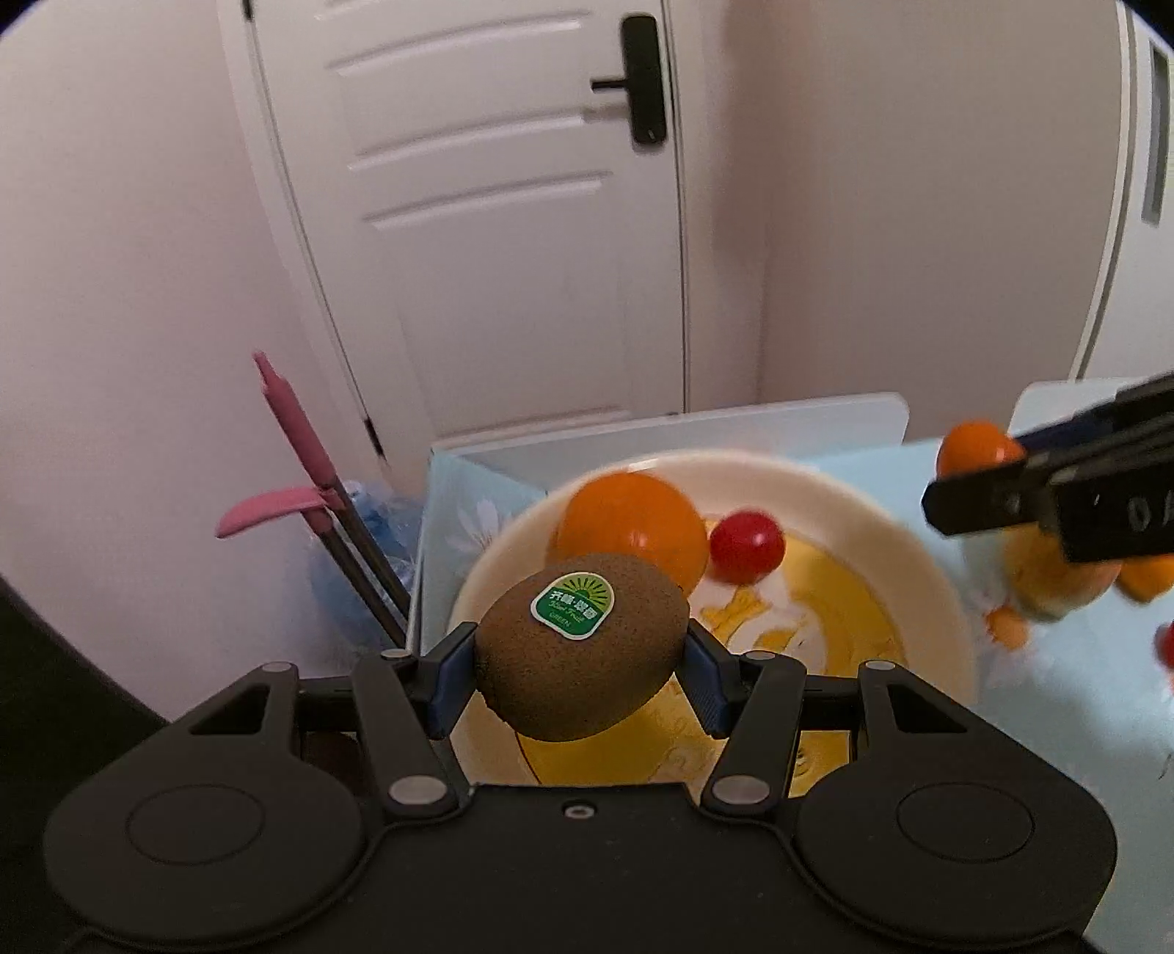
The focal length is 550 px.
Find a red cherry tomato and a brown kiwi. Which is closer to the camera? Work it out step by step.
Red cherry tomato: pixel (747, 547), depth ≈ 22.1 cm
Brown kiwi: pixel (580, 646), depth ≈ 12.4 cm
Compare the depths: 12.4 < 22.1
Closer to the camera: brown kiwi
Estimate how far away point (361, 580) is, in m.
0.469
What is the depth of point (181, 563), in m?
0.593
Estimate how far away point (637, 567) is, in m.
0.144
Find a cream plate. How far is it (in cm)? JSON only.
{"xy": [910, 558], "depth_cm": 20.0}
